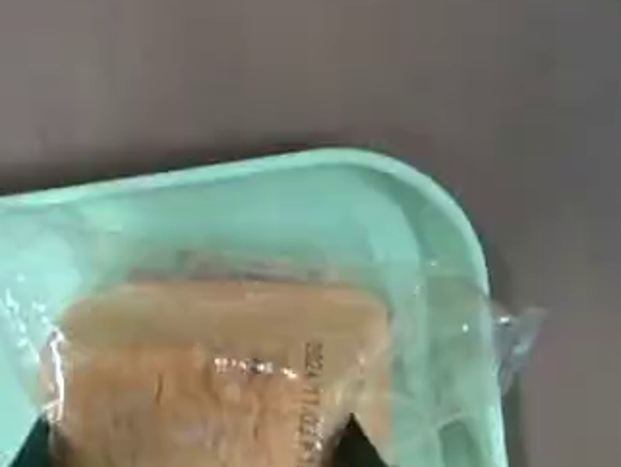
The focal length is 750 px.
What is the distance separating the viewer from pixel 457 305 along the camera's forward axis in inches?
7.24

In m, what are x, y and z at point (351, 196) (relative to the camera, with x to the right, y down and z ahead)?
(0.009, -0.009, 0.177)

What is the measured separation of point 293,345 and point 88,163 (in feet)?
0.245

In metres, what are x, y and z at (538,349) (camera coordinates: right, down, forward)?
(0.056, 0.028, 0.194)

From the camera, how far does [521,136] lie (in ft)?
0.595

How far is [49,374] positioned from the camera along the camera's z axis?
5.42 inches

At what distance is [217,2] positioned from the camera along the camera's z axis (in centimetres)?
17.1

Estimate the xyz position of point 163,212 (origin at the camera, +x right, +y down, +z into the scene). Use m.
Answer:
(-0.035, -0.005, 0.176)

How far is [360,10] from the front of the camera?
173mm

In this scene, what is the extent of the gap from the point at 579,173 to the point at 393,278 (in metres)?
0.051

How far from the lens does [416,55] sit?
17.6 centimetres

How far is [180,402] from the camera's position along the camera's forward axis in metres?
0.135

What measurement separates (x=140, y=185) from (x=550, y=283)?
0.335 ft

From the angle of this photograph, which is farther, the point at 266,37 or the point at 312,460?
the point at 266,37

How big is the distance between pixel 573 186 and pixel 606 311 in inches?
1.27

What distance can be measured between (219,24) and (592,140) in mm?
93

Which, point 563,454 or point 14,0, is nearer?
point 14,0

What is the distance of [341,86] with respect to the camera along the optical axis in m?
0.177

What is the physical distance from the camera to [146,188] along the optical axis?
0.167m

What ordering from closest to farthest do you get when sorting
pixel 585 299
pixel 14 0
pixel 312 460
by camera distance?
pixel 312 460
pixel 14 0
pixel 585 299

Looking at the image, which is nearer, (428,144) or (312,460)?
(312,460)

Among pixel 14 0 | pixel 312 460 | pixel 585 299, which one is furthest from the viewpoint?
pixel 585 299

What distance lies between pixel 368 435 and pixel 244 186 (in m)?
0.061
